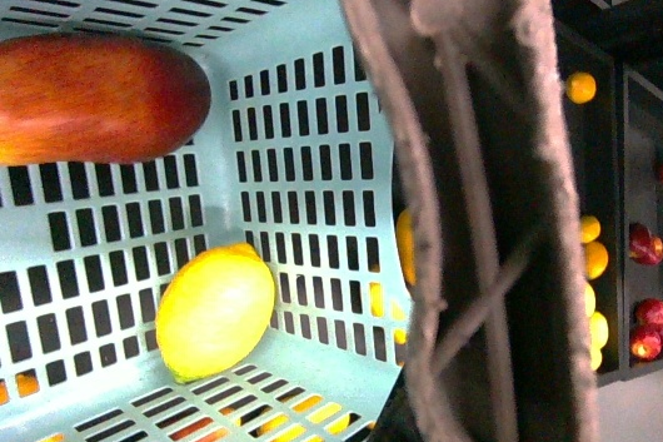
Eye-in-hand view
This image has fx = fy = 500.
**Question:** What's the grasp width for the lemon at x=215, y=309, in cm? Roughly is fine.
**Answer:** Roughly 7 cm.

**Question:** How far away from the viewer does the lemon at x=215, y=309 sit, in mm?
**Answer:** 292 mm.

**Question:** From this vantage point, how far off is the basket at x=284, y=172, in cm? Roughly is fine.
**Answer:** Depth: 30 cm.

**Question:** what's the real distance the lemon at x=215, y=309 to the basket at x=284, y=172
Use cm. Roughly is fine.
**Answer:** Approximately 9 cm.

